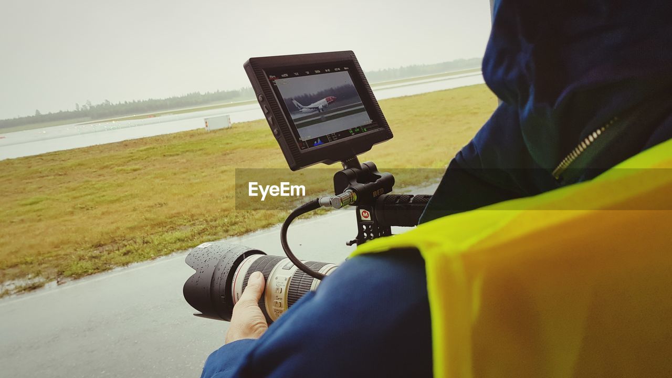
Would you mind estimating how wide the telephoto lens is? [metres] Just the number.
0.098

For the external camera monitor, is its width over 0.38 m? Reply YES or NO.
NO

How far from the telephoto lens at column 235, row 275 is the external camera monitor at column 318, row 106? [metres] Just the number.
0.248

